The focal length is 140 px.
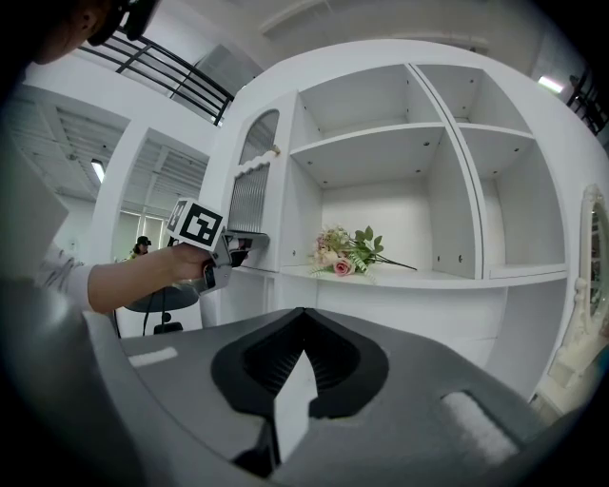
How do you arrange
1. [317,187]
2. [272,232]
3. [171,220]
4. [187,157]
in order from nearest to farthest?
[171,220], [272,232], [317,187], [187,157]

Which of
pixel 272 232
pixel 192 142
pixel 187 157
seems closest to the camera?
pixel 272 232

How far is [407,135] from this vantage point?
236 mm

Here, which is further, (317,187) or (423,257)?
(317,187)

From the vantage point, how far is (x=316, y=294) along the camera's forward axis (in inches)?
20.11

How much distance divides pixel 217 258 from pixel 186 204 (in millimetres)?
96

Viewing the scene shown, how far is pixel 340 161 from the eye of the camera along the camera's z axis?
0.371 m

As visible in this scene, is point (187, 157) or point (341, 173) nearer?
point (341, 173)

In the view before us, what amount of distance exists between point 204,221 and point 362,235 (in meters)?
0.325

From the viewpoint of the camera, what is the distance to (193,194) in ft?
8.603

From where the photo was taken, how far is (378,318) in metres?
0.409

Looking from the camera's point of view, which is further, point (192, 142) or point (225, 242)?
point (192, 142)

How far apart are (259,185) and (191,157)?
1.721 meters

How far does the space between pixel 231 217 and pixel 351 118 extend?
2.044 ft

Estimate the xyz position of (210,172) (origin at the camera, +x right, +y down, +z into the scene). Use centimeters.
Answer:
(-94.4, -68.7, 121.1)

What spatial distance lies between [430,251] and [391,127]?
1.172 feet

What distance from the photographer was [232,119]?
1.196m

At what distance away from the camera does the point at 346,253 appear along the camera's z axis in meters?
0.277

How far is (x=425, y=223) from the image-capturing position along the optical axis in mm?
367

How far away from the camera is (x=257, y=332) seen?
0.064 metres

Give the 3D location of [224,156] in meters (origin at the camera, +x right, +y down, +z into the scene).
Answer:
(-0.733, -0.767, 1.092)

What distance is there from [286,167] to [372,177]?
282mm

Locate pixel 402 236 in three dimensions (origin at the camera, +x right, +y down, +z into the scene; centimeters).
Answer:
(30.4, -1.5, 40.3)
